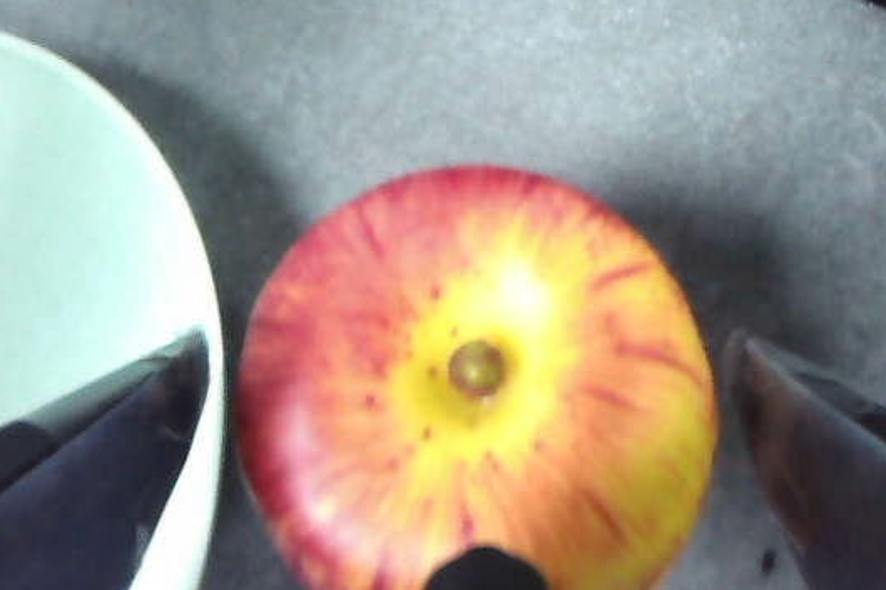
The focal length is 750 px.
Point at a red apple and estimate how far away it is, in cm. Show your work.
Position in the image: (594, 310)
Edges: (239, 388), (712, 388)
Apparent span = 712 − 239 = 473 px
Physical span ≈ 6.3 cm
Distance = focal length × physical span / apparent span = 750 × 6.3 / 473 = 10.0 cm
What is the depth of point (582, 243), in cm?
10.1
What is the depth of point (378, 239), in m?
0.105
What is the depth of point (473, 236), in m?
0.103
